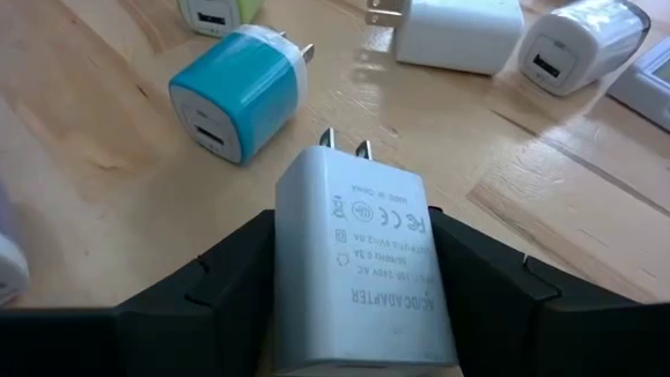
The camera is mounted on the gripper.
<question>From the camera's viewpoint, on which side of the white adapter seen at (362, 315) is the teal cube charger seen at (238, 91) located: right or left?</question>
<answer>Left.</answer>
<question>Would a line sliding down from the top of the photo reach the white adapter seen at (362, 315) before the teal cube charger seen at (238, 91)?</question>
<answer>No.</answer>
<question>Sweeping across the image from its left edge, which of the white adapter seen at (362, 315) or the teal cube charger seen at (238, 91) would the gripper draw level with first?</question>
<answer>The teal cube charger.</answer>
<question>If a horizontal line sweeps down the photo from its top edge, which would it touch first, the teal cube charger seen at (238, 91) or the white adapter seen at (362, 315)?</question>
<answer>The teal cube charger.</answer>
